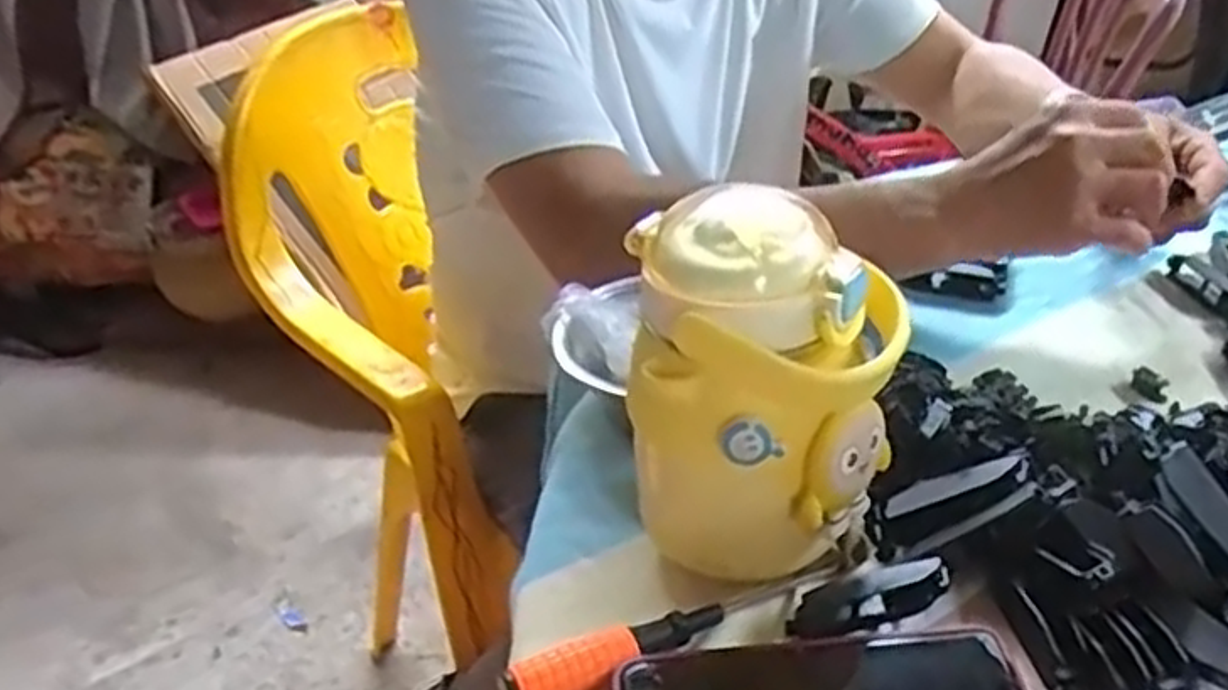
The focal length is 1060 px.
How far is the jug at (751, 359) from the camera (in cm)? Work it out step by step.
Edge pixels: (761, 184), (761, 581)
Physical size ≈ 16.7 cm
Size in the image = 581 − 184 = 397 px
Depth = focal length × physical size ÷ size in the image = 1060 × 16.7 ÷ 397 = 44.6 cm
